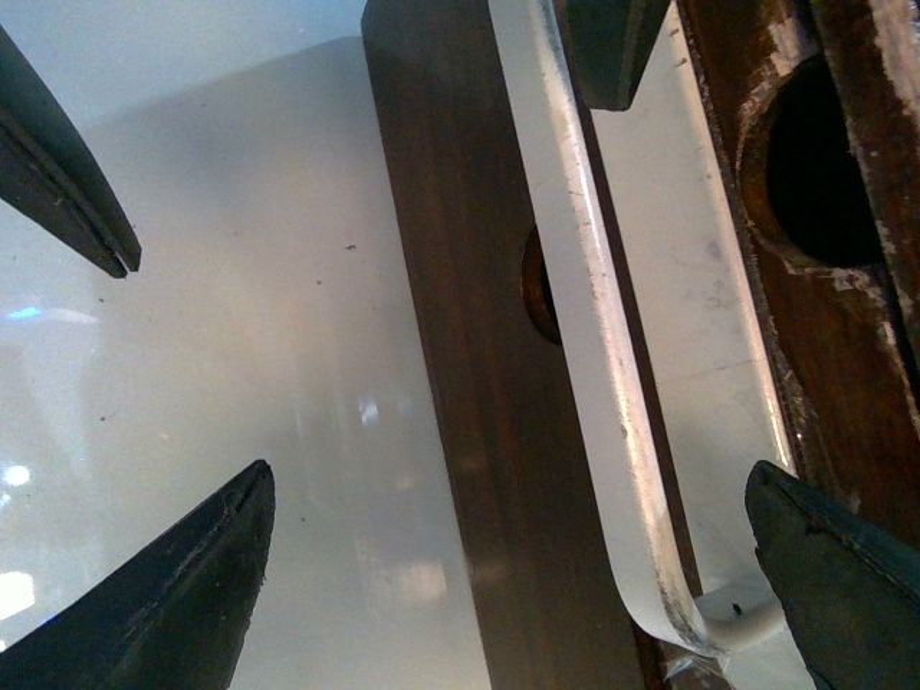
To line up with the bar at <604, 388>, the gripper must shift right.
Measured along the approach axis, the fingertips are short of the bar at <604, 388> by 0.7in.
